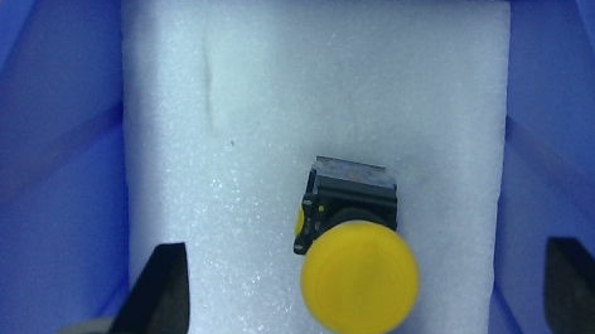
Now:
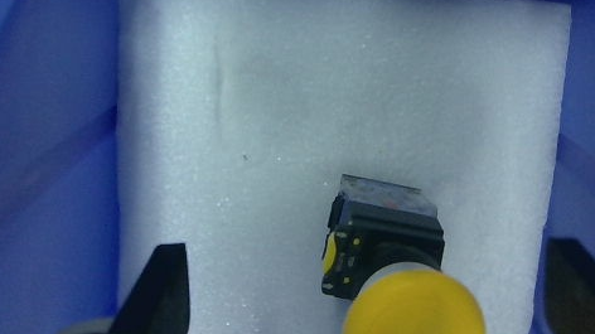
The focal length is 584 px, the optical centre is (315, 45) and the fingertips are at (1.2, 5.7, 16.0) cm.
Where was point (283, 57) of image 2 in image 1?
[261, 55]
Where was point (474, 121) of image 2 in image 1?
[430, 107]
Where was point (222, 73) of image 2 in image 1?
[210, 71]
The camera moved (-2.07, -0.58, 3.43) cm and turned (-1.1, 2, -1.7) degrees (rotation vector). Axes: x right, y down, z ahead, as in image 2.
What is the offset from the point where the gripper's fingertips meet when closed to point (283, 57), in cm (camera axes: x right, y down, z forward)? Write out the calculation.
In image 1: (261, 55)
Lens distortion: small
With the camera's turn undone = (261, 55) rotated by (1.1, -2, 1.7) degrees = (240, 42)
Disparity in x = 240 - 283 = -43 px
Pixels from centre = 240 - 315 = -75 px
Depth = (focal length * move right - pixels from centre * move ahead) / disparity = (584 * (-2.07) - (-75) * 3.43) / (-43) = (-1208.88 - (-257.25)) / (-43) = -951.63 / (-43) = 22.1 cm
Right of the camera = (x - centre x) * depth / focal length = (283 - 315) * 22.1 / 584 = -1.2 cm
Down from the camera = (y - centre y) * depth / focal length = (57 - 45) * 22.1 / 584 = 0.5 cm
From the fingertips = (right, down, depth) - fingertips = (-1.2, 0.5, 22.1) - (1.2, 5.7, 16.0) = (-2.4, -5.2, 6.1) cm
Between the fingers? no
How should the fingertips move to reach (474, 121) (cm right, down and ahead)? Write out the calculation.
In image 1: (430, 107)
Lens distortion: small
With the camera's turn undone = (430, 107) rotated by (1.1, -2, 1.7) degrees = (407, 98)
Disparity in x = 407 - 474 = -67 px
Pixels from centre = 407 - 315 = 92 px
Depth = (focal length * move right - pixels from centre * move ahead) / disparity = (584 * (-2.07) - 92 * 3.43) / (-67) = (-1208.88 - 315.56) / (-67) = -1524.44 / (-67) = 22.8 cm
Right of the camera = (x - centre x) * depth / focal length = (474 - 315) * 22.8 / 584 = 6.2 cm
Down from the camera = (y - centre y) * depth / focal length = (121 - 45) * 22.8 / 584 = 3.0 cm
From the fingertips = (right, down, depth) - fingertips = (6.2, 3.0, 22.8) - (1.2, 5.7, 16.0) = (5.0, -2.7, 6.8) cm
Between the fingers? no
